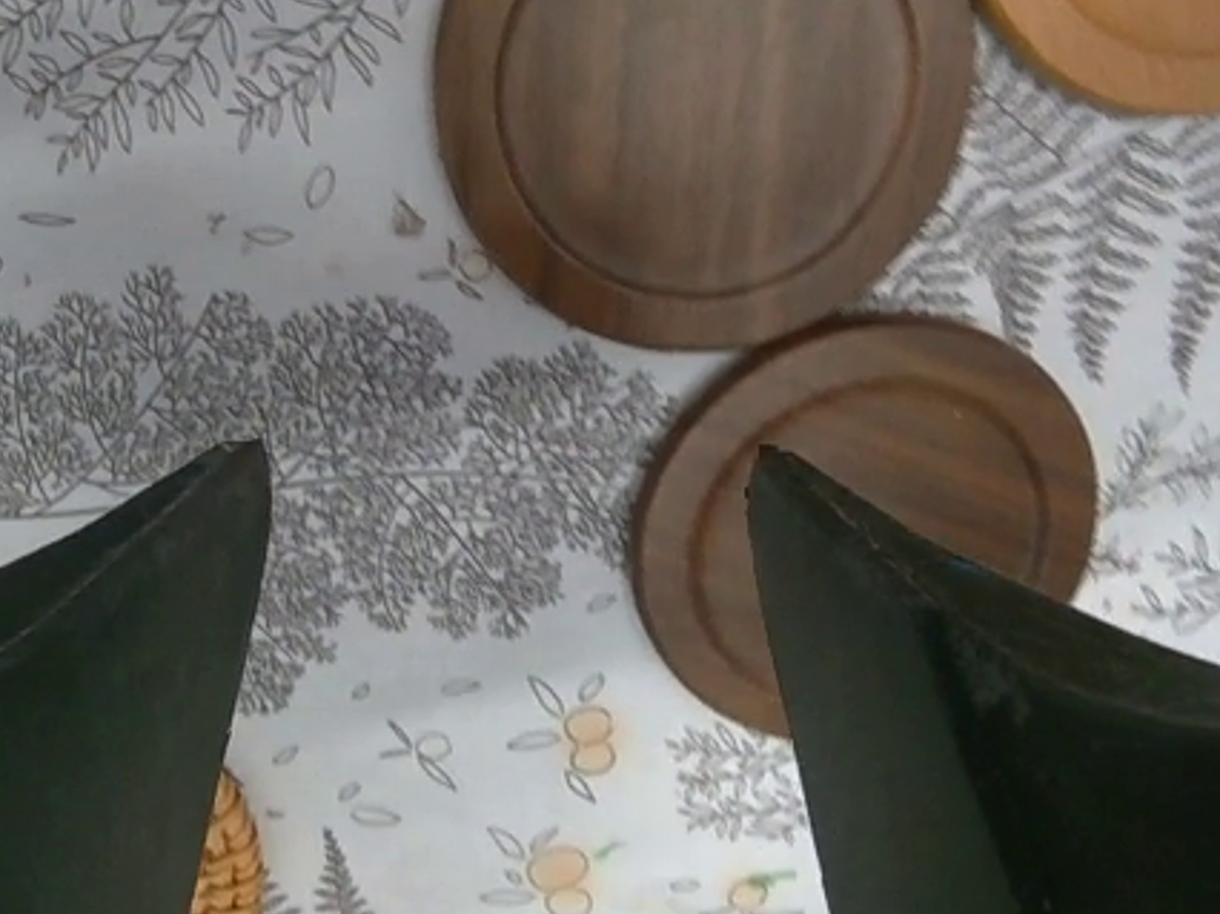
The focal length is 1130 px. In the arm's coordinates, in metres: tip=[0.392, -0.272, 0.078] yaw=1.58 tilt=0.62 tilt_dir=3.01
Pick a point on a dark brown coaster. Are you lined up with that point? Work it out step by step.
Dark brown coaster: pixel (703, 67)
Spot straight below the gripper: (482, 359)
Gap right in the image ≈ 0.035 m
Gap up in the image ≈ 0.051 m
Image right, in the arm's axes = (cos(yaw), sin(yaw)) = (cos(1.58), sin(1.58)) = (-0.009, 1.000)
Image up, in the arm's axes = (-sin(yaw), cos(yaw)) = (-1.000, -0.009)
Move = gap right × image right + gap up × image up = 0.035 × (-0.009, 1.000) + 0.051 × (-1.000, -0.009) = (-0.051, 0.035) m
New position = tip + move = (0.392, -0.272) + (-0.051, 0.035) = (0.341, -0.237) m
Length of the move = √((-0.051)² + 0.035²) = 0.062 m
Lined up (within 0.02 m)? 0.062 ≥ 0.02, so no
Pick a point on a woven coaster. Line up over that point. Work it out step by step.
Woven coaster: pixel (227, 901)
Spot straight below the gripper: (482, 359)
Gap right in the image ≈ -0.054 m
Gap up in the image ≈ -0.115 m
Image right, in the arm's axes = (cos(yaw), sin(yaw)) = (cos(1.58), sin(1.58)) = (-0.009, 1.000)
Image up, in the arm's axes = (-sin(yaw), cos(yaw)) = (-1.000, -0.009)
Move = gap right × image right + gap up × image up = -0.054 × (-0.009, 1.000) + (-0.115) × (-1.000, -0.009) = (0.115, -0.053) m
New position = tip + move = (0.392, -0.272) + (0.115, -0.053) = (0.507, -0.325) m
Length of the move = √(0.115² + (-0.053)²) = 0.127 m
Lined up to begin with (within 0.02 m)? 0.127 ≥ 0.02, so no
